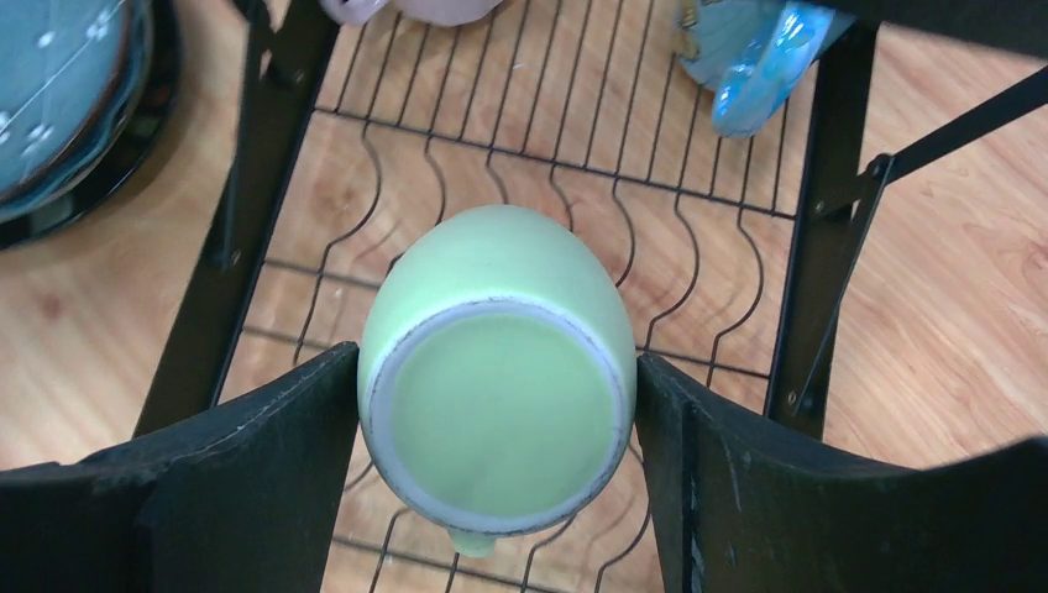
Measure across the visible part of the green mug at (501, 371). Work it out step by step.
Real span ~ 6.7 cm
Opposite edges: (366, 439), (625, 310)
Span in pixels = sqrt((625 - 366)**2 + (439 - 310)**2) = 289 px
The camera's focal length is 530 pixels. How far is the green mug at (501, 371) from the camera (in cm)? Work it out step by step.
Depth = focal length * real span / span in pixels = 530 * 6.7 / 289 = 12.3 cm
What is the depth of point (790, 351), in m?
0.26
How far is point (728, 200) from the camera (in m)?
0.31
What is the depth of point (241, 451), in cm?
8.3
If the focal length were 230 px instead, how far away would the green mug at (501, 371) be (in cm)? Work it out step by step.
Depth = focal length * real span / span in pixels = 230 * 6.7 / 289 = 5.3 cm
